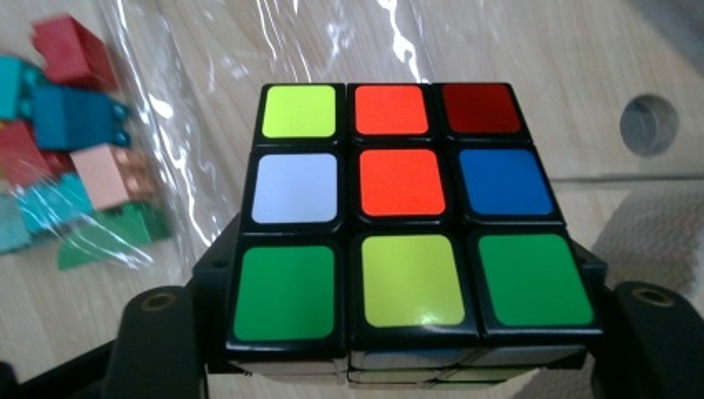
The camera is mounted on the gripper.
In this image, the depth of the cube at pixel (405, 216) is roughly 7.3 cm.
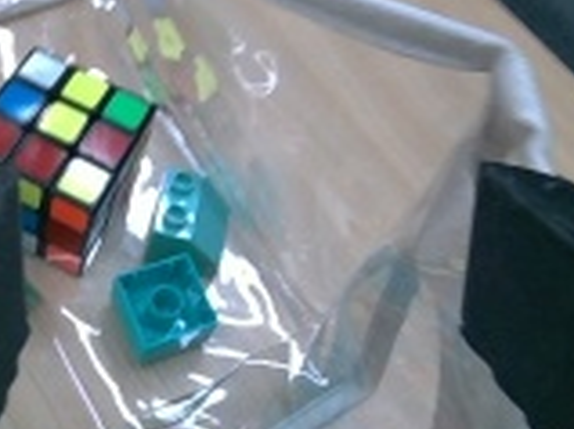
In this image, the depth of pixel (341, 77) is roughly 41.5 cm.
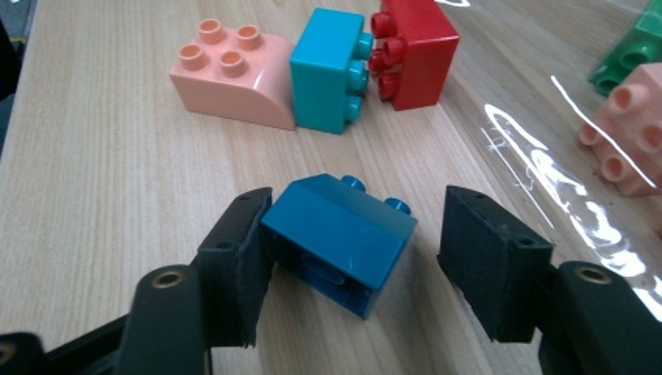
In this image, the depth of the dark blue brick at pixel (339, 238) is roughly 7.3 cm.
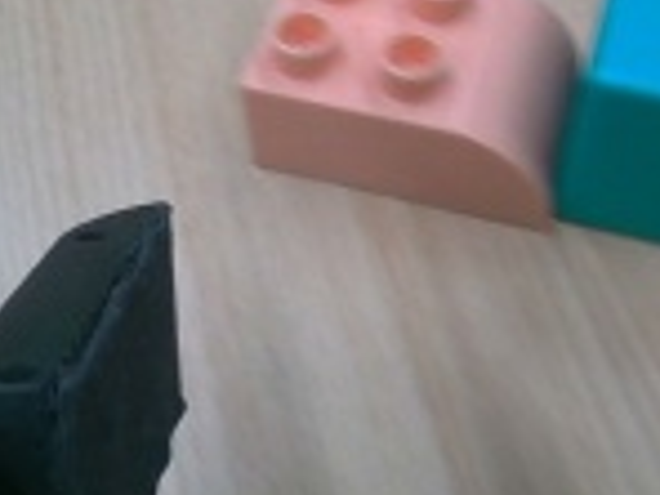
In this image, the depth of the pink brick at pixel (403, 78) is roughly 13.3 cm.
